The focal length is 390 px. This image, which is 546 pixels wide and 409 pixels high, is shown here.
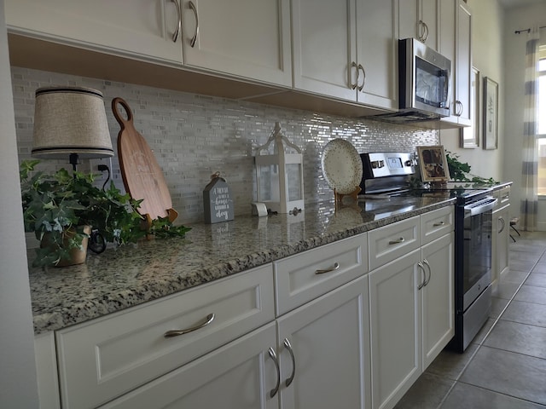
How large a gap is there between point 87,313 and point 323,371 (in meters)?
0.81

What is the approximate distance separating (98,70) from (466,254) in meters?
2.04

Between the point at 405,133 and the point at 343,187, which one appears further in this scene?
the point at 405,133

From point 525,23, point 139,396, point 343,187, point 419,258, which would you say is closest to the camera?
point 139,396

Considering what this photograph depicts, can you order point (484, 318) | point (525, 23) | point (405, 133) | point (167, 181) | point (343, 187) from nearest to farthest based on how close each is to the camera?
point (167, 181) → point (343, 187) → point (484, 318) → point (405, 133) → point (525, 23)

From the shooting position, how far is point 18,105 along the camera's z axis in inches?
43.3

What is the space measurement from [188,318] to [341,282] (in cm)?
61

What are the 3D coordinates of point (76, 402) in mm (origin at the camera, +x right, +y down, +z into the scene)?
(-315, 318, 626)

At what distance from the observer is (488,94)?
197 inches

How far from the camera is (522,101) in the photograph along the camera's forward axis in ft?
18.4

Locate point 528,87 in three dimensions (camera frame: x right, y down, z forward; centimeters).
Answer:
(360, -165, 550)

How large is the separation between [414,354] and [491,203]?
1391mm

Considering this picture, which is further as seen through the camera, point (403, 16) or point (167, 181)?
point (403, 16)

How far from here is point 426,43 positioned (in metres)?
2.56

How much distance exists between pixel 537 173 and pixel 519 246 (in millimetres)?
1528

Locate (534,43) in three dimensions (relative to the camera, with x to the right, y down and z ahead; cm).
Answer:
(362, -224, 541)

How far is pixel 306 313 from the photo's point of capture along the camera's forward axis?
1.12m

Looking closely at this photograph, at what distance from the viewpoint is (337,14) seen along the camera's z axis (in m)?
1.78

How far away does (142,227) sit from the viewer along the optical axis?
1.21 metres

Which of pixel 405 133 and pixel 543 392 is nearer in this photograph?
pixel 543 392

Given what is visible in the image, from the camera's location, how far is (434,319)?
1.96 meters

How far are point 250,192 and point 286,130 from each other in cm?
42

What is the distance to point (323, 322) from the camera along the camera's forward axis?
1.20 m
